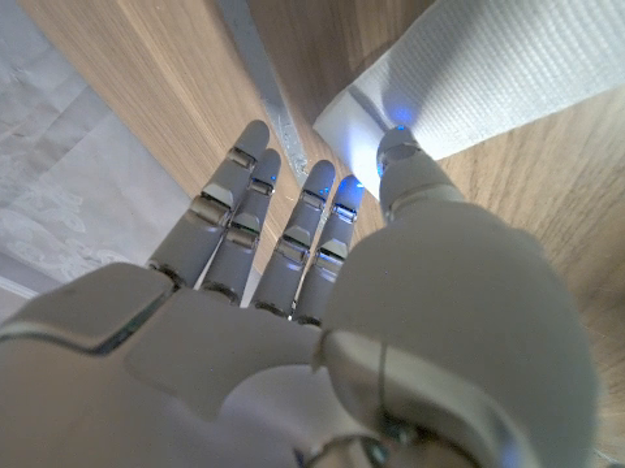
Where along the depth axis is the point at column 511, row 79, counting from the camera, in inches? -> About 4.1 inches from the camera.
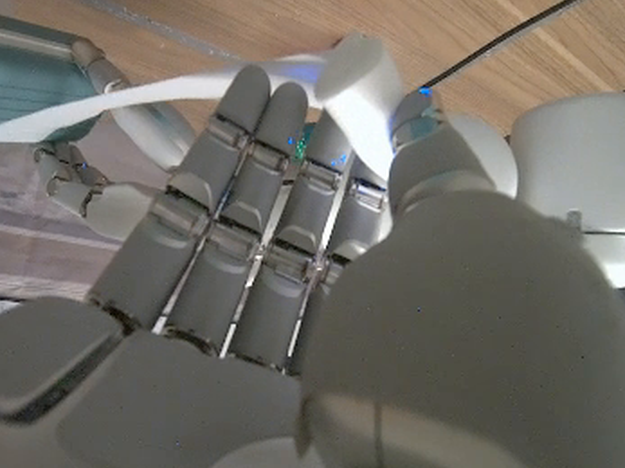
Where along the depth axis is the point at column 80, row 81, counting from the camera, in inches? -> About 10.9 inches from the camera.
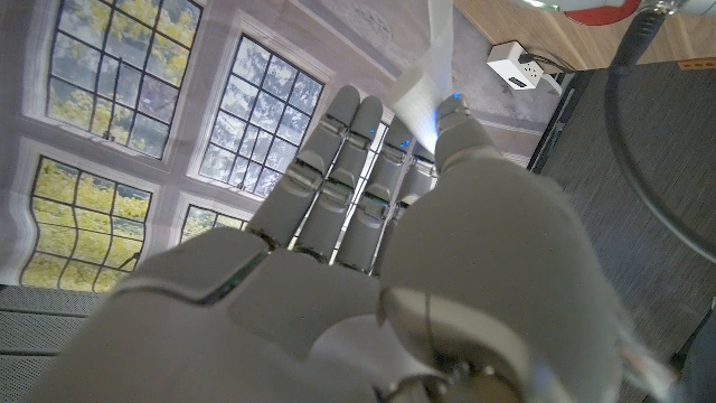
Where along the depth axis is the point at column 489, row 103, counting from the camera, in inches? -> About 28.9 inches from the camera.
